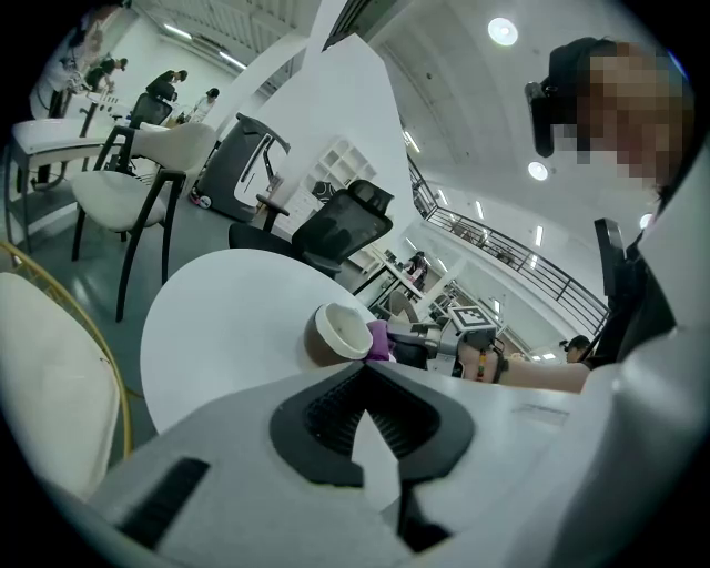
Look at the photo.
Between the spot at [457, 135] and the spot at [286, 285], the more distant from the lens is the spot at [457, 135].
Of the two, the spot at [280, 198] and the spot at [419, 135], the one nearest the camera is the spot at [280, 198].
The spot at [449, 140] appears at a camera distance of 13 ft.
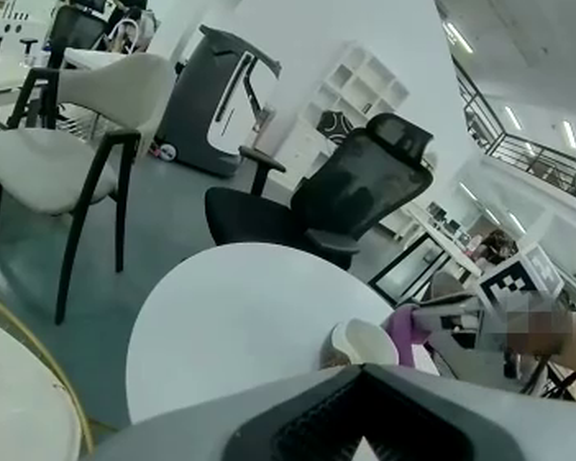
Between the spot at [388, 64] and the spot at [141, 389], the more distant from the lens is the spot at [388, 64].
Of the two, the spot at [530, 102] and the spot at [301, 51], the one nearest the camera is the spot at [301, 51].
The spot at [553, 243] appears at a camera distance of 10 ft.
